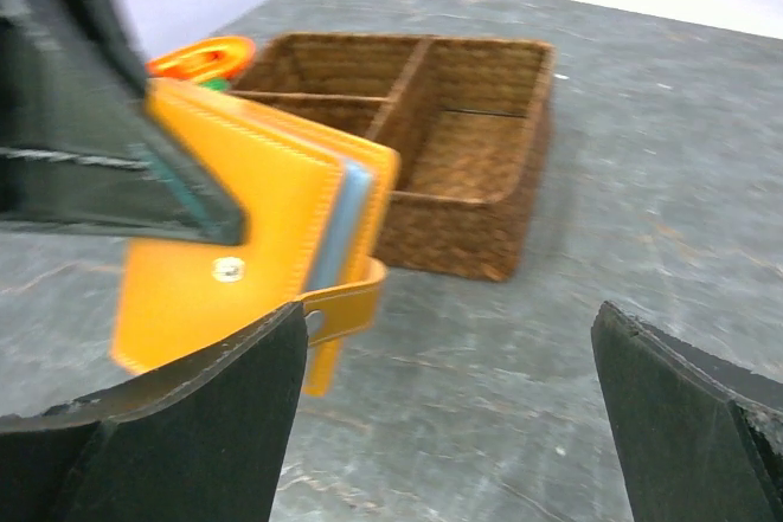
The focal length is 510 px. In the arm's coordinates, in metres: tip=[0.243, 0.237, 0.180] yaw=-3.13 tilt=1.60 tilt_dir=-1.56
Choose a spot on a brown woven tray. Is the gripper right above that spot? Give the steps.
Brown woven tray: pixel (451, 107)
Going straight down, the gripper lands at: (488, 488)
Error right in the image ≈ -0.020 m
Error up in the image ≈ 0.339 m
Image right, in the arm's axes = (cos(yaw), sin(yaw)) = (cos(-3.13), sin(-3.13)) = (-1.000, -0.012)
Image up, in the arm's axes = (-sin(yaw), cos(yaw)) = (0.012, -1.000)
Move = error right * image right + error up * image up = -0.020 * (-1.000, -0.012) + 0.339 * (0.012, -1.000) = (0.024, -0.339) m
Goal = tip + move = (0.243, 0.237) + (0.024, -0.339) = (0.267, -0.102) m
Length of the move = sqrt(0.024^2 + (-0.339)^2) = 0.340 m
Lined up (within 0.02 m)? 0.340 >= 0.02, so no
